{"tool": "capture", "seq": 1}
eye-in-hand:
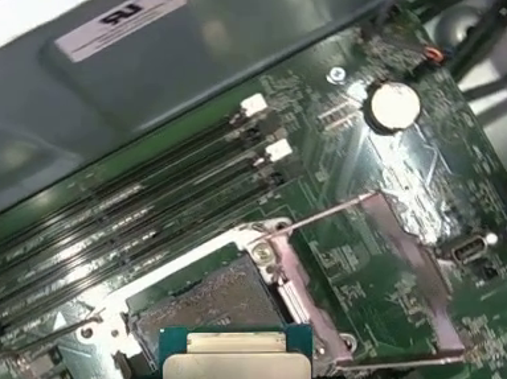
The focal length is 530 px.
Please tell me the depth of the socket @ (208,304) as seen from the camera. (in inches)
8.7 inches
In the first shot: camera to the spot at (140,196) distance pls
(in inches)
8.7 inches
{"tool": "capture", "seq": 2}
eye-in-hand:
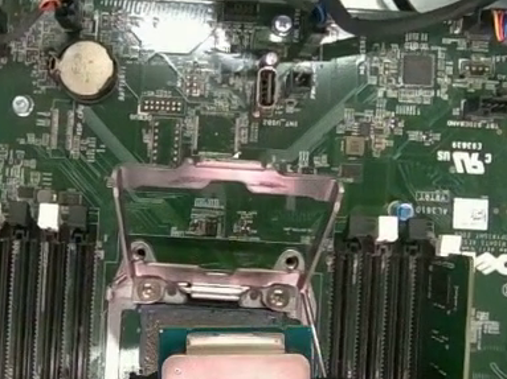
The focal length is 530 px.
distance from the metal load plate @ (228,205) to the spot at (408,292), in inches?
2.9 inches
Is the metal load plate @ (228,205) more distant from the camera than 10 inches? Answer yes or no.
no
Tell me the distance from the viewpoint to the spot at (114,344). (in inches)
7.4 inches
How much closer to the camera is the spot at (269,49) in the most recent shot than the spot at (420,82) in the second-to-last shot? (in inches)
1.4 inches
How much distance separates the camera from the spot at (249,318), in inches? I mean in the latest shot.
7.0 inches
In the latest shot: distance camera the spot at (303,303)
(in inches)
7.7 inches
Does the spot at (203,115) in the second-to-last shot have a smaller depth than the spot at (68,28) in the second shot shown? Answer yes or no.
no
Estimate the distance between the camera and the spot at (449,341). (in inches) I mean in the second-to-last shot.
9.0 inches
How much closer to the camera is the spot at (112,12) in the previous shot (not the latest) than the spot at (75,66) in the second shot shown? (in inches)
3.0 inches
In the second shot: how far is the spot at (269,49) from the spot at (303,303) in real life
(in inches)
3.8 inches
